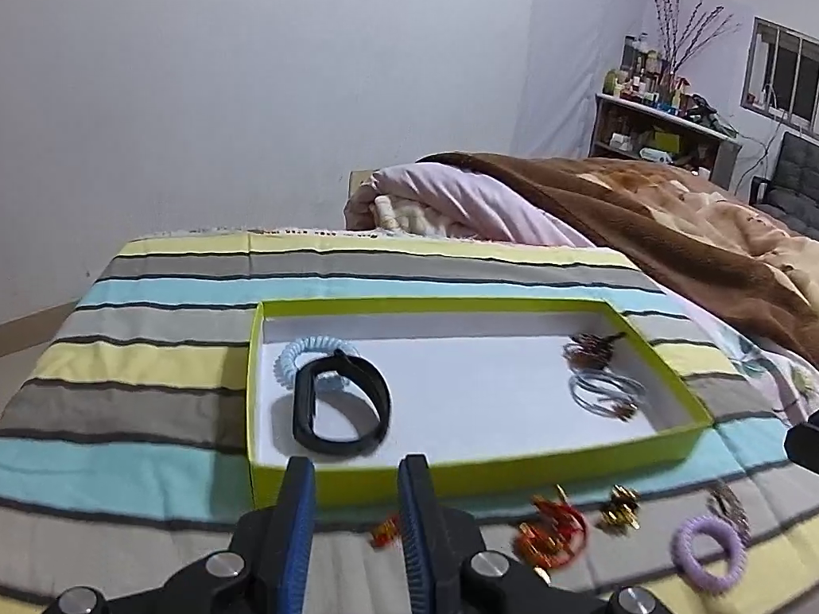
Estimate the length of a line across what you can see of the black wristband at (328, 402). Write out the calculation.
True size ≈ 5.3 cm
Opposite edges: (294, 401), (390, 405)
Size in the image = sqrt((390 - 294)^2 + (405 - 401)^2) = 96 px
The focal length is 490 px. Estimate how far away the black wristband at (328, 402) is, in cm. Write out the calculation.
Distance = focal length * true size / size in the image = 490 * 5.3 / 96 = 27.1 cm
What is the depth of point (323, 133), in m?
1.379
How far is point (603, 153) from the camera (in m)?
2.138
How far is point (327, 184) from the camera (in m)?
1.482
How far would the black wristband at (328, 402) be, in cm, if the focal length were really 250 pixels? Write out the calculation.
Distance = focal length * true size / size in the image = 250 * 5.3 / 96 = 13.8 cm
